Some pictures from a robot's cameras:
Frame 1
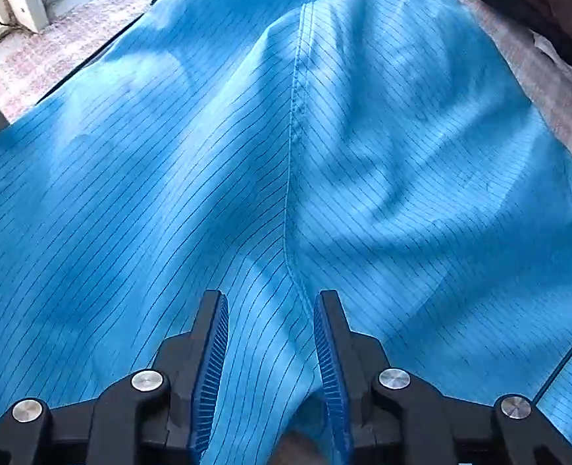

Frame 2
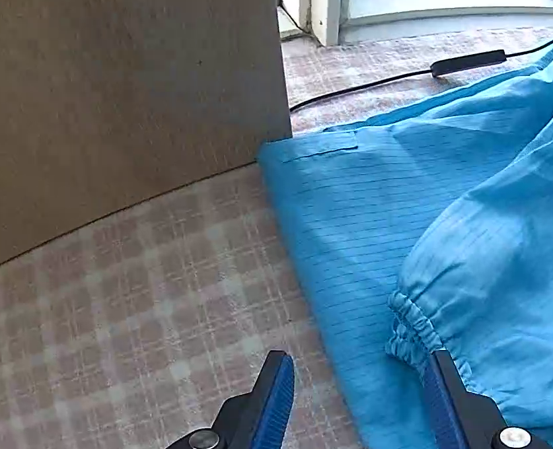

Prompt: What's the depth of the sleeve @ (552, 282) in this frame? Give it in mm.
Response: Depth: 207 mm.

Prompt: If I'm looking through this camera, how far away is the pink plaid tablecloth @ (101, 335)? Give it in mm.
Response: About 236 mm from the camera.

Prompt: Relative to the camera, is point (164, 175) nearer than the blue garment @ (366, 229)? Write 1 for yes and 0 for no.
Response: 0

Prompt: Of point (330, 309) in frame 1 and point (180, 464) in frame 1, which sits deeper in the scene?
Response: Point (330, 309) in frame 1 is further.

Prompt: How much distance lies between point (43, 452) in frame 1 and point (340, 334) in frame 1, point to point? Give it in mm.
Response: Just about 70 mm.

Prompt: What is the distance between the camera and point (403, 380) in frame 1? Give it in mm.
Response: 76 mm or so.

